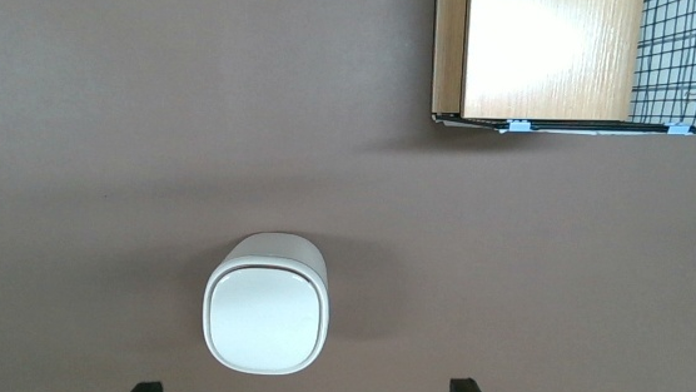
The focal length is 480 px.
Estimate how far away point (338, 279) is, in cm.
64.5
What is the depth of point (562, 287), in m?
0.65
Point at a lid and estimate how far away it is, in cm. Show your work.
Pixel: (266, 324)
Edge pixels: (204, 320), (324, 320)
Span in the image = 324 − 204 = 120 px
Real span ≈ 12.8 cm
Distance from the camera = focal length × real span / span in the image = 480 × 12.8 / 120 = 51.2 cm
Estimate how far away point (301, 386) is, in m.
0.68
